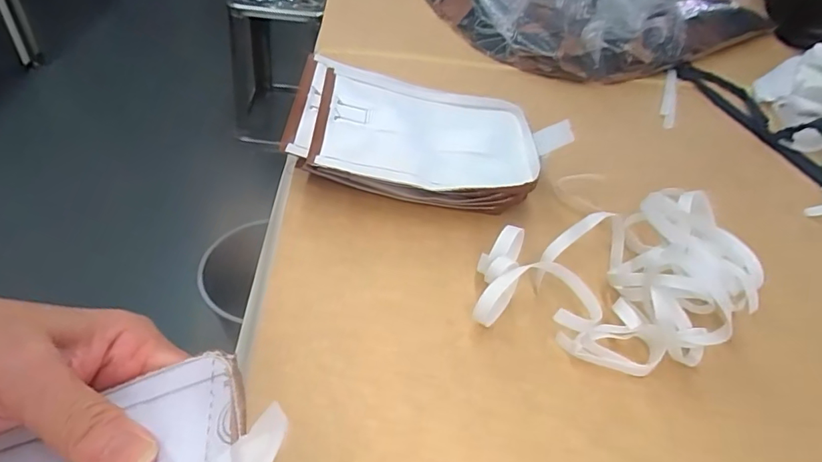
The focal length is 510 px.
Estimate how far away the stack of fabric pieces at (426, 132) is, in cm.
42.9
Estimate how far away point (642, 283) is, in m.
0.305
